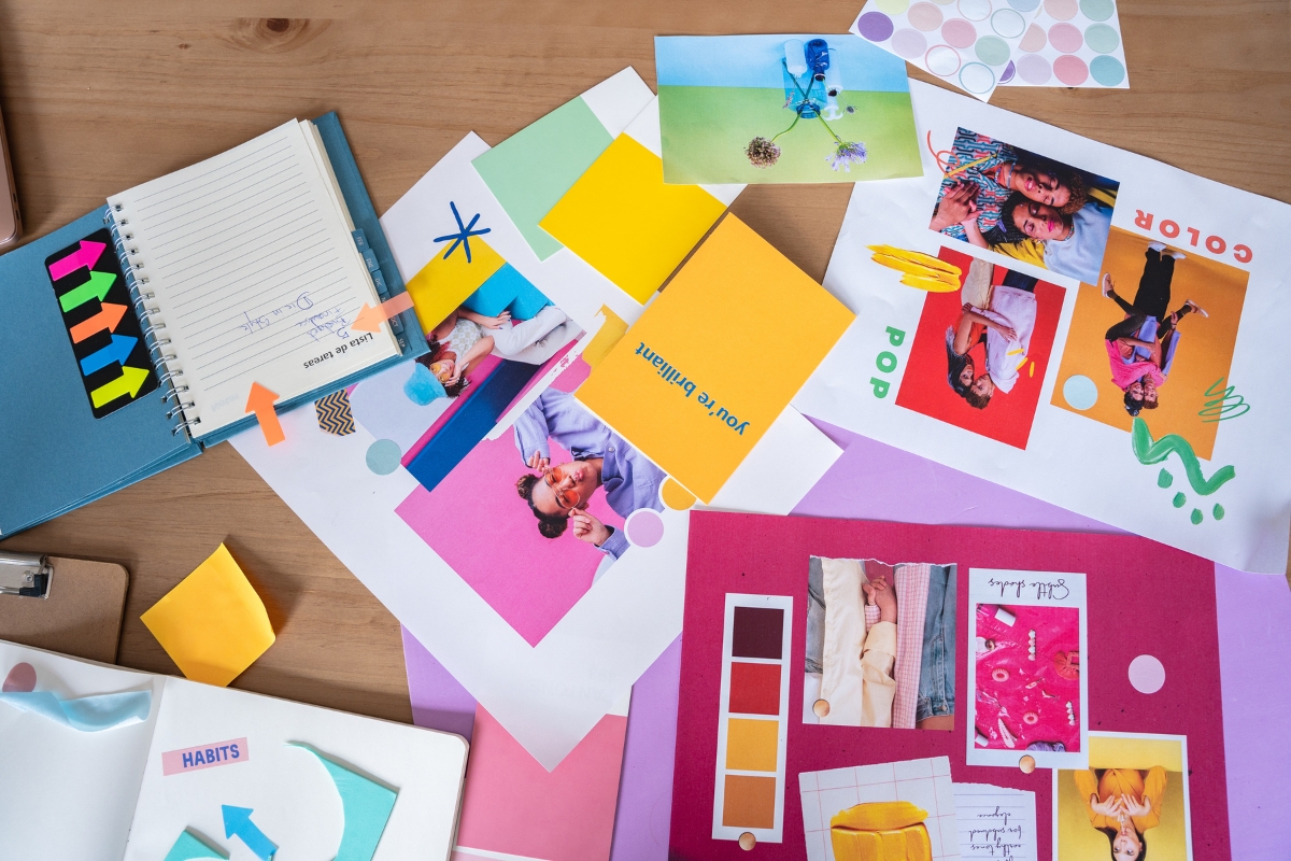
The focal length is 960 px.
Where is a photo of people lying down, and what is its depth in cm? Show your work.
Pixel: (1025, 206)
Edges: (945, 174), (1106, 238)
Size in the image = √((1106 − 945)² + (238 − 174)²) = 173 px
Actual size ≈ 9.9 cm
Depth = focal length × actual size ÷ size in the image = 960 × 9.9 ÷ 173 = 54.9 cm
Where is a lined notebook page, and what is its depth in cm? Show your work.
Pixel: (251, 276)
Edges: (220, 156), (284, 399)
Size in the image = √((284 − 220)² + (399 − 156)²) = 251 px
Actual size ≈ 14.1 cm
Depth = focal length × actual size ÷ size in the image = 960 × 14.1 ÷ 251 = 53.9 cm
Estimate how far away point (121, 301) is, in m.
0.539
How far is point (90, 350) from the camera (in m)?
0.535
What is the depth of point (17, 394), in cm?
53.1
